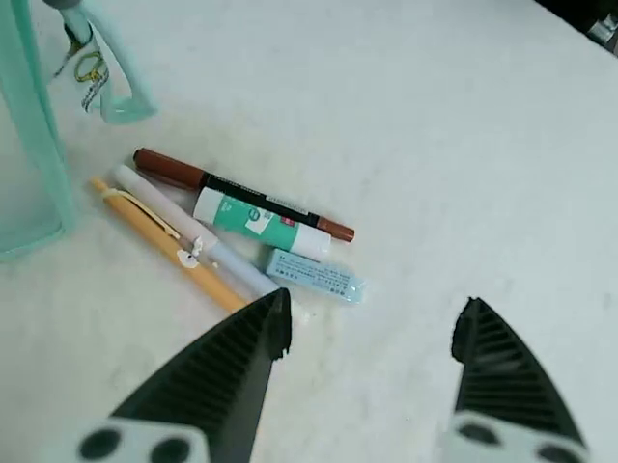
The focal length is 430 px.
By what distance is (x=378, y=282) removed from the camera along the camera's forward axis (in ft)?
0.92

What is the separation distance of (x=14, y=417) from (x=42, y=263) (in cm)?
7.9

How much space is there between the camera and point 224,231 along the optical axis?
26.3cm

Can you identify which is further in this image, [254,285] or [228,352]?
[254,285]

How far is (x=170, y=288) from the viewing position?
0.25 m

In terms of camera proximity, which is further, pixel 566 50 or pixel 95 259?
pixel 566 50

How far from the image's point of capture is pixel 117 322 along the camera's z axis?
0.782 ft

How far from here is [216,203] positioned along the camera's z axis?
0.811 ft

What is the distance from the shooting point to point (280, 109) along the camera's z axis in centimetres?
28.9

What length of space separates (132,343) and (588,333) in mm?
300

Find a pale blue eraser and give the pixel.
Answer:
[314,275]

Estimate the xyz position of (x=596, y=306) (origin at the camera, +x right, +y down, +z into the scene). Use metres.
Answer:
(0.199, 0.053, 0.313)

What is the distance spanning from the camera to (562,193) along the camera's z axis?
327 mm

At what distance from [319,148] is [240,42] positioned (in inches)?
3.47

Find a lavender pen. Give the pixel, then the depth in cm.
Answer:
(208, 251), 25.0 cm

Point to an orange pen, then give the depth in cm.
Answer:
(159, 236), 24.5 cm

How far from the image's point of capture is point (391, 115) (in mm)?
307

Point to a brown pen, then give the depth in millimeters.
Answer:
(233,188), 257 millimeters

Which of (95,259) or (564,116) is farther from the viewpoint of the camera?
(564,116)

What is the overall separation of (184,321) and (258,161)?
10.7 cm

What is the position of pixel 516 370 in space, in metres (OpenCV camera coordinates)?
(0.043, 0.030, 0.096)
